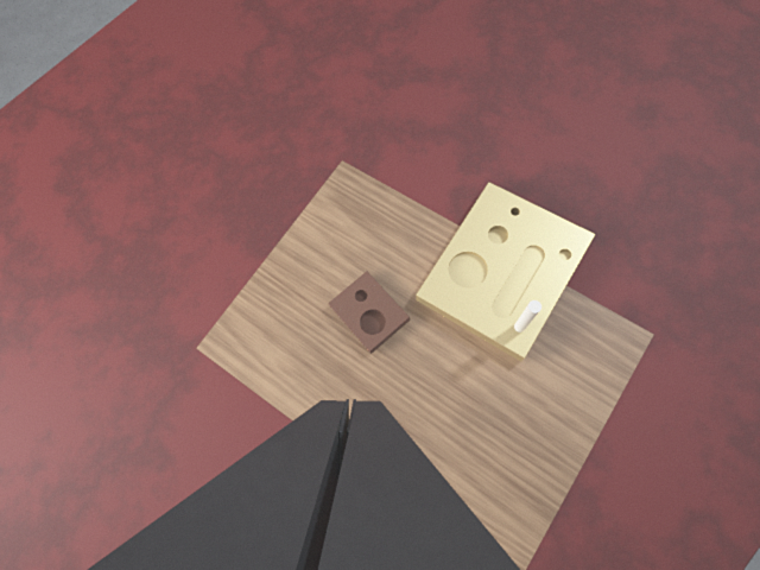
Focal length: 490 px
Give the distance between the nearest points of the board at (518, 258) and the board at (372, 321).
1.8 cm.
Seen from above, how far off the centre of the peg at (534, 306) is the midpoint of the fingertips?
14.5 cm.
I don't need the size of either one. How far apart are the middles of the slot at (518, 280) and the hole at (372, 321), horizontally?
14.3 cm.
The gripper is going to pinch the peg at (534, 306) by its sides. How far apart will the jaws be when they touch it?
1.0 cm.
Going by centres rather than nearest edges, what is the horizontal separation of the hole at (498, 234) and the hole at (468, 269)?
4.7 cm.
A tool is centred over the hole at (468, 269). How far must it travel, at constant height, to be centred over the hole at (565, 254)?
9.3 cm.
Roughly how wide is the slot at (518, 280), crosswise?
2.0 cm.
